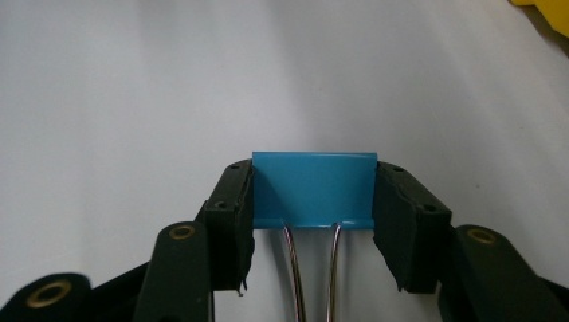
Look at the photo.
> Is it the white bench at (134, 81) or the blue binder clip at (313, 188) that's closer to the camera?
The blue binder clip is closer.
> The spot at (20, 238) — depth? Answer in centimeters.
The depth is 12.3 centimeters.
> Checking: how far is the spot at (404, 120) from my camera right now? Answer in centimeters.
It's roughly 12.9 centimeters from the lens.
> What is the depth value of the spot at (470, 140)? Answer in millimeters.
Depth: 124 millimeters.
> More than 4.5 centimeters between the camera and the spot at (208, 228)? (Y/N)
Y.
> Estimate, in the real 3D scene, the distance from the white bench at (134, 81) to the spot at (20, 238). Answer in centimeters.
I'd say 8.6 centimeters.
